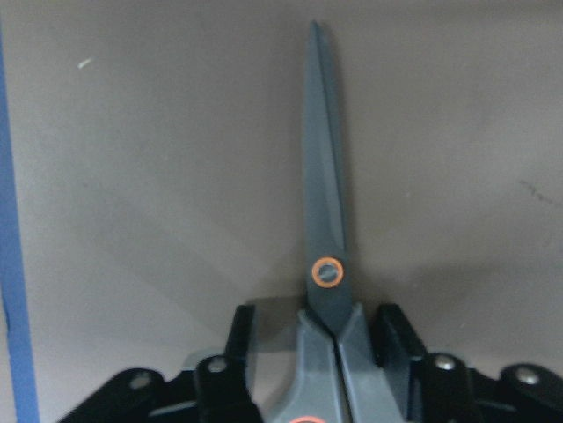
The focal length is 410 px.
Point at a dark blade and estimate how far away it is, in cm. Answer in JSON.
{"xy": [325, 225], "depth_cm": 13.8}
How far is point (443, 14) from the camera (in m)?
0.128
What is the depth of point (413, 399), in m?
0.117
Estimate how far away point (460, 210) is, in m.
0.138
